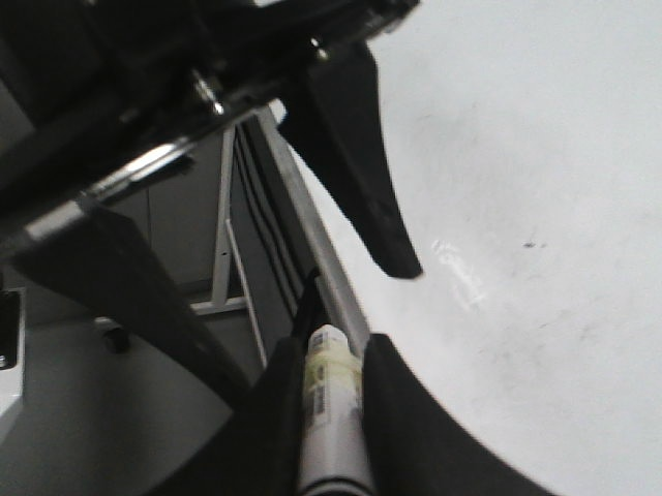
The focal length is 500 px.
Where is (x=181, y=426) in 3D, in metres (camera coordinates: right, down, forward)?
(-0.330, 0.406, 1.095)

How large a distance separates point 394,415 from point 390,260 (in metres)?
0.07

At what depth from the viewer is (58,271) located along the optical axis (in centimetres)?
11.6

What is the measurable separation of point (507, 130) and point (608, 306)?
0.15 metres

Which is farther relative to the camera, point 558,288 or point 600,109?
point 600,109

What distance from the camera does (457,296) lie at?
0.35m

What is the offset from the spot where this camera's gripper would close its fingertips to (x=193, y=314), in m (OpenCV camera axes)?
(-0.038, -0.011, 0.017)

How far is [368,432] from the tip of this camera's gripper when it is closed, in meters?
0.03

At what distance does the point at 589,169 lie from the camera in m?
0.34

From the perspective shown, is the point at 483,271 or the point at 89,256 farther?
the point at 483,271

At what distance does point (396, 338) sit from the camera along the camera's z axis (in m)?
0.37

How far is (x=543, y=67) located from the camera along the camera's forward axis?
391mm

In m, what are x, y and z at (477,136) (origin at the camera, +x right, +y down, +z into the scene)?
(0.112, -0.079, 0.401)

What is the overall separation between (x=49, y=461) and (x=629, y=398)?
1.16m

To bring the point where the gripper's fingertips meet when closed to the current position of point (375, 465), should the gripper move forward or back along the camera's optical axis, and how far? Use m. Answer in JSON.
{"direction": "back", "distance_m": 0.038}

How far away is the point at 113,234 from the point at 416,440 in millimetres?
84

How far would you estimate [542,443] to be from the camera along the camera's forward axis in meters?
0.29

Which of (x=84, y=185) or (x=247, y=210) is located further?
(x=247, y=210)

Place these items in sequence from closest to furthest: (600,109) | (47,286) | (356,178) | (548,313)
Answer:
(47,286)
(356,178)
(548,313)
(600,109)

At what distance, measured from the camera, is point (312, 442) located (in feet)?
0.29

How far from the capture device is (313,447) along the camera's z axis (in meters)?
0.09

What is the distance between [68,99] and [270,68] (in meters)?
0.05

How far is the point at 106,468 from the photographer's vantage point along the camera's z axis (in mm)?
1047

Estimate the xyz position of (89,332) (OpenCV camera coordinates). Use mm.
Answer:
(-610, 236, 1267)

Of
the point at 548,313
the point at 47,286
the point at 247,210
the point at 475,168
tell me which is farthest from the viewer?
the point at 247,210

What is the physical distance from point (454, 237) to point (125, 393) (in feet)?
3.40

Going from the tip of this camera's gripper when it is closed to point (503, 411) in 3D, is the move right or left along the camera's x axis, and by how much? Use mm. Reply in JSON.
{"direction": "right", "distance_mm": 100}
